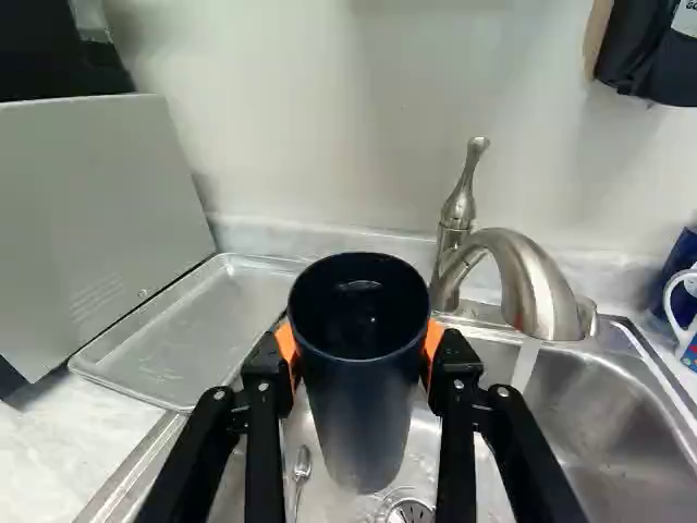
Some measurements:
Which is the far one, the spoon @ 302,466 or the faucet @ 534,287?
the spoon

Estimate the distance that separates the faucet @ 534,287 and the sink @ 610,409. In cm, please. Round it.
33cm

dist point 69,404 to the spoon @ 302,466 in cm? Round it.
33cm

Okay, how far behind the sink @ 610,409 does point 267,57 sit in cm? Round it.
6cm

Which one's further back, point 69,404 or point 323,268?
point 69,404

